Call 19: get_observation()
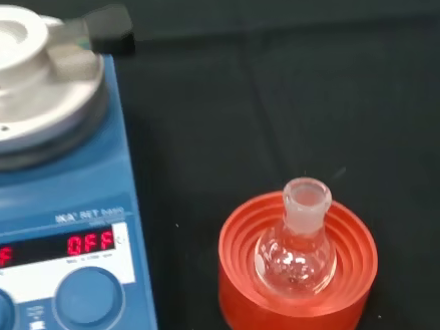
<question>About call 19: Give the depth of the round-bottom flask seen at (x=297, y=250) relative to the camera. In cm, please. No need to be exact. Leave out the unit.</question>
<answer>35</answer>
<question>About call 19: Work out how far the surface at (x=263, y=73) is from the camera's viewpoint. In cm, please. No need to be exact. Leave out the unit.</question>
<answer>57</answer>
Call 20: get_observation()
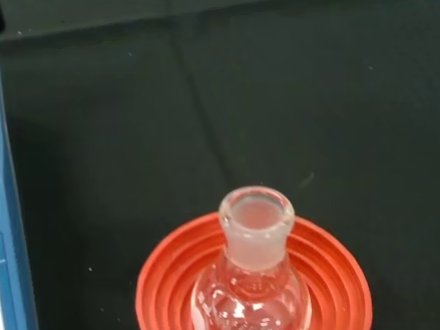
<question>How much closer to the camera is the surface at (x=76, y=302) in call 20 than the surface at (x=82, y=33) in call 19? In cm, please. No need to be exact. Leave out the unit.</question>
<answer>12</answer>
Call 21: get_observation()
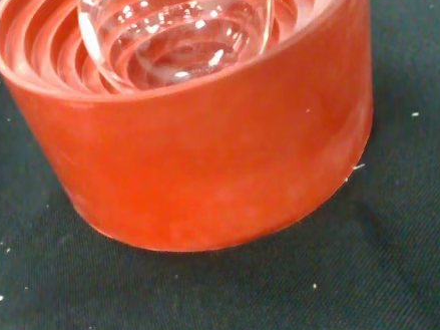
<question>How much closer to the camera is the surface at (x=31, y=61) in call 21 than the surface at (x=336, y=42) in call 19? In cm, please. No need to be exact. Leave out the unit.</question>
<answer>45</answer>
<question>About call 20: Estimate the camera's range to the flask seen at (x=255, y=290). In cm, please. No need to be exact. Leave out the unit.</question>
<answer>23</answer>
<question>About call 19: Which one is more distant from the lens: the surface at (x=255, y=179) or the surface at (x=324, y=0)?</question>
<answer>surface at (x=324, y=0)</answer>
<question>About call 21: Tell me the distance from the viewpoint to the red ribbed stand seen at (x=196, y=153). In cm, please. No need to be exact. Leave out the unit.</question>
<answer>13</answer>
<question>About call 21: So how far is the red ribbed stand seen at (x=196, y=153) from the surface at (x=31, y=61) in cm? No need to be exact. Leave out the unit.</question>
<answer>5</answer>
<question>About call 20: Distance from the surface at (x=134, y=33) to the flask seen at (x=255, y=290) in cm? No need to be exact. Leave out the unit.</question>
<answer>30</answer>
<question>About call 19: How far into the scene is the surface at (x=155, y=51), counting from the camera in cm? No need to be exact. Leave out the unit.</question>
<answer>59</answer>
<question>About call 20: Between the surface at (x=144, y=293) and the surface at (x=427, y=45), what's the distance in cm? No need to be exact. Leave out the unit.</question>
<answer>31</answer>
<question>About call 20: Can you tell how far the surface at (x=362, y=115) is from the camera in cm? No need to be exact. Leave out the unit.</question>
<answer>40</answer>
